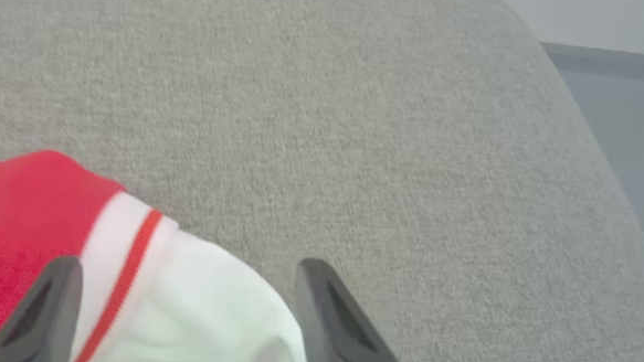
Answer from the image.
**I'm trying to tell which is farther from the camera, point (x=386, y=236) or point (x=541, y=138).**
point (x=541, y=138)

**From the camera, how far is point (x=43, y=296)?**
approximately 8.4 centimeters

**Which is farther away in this picture, point (x=73, y=141) or point (x=441, y=193)?**
point (x=441, y=193)

**Are the camera and point (x=99, y=92) separated by more than 50 centimeters?**
no

**How much distance separates the camera from point (x=61, y=140)?**
approximately 19.9 centimeters

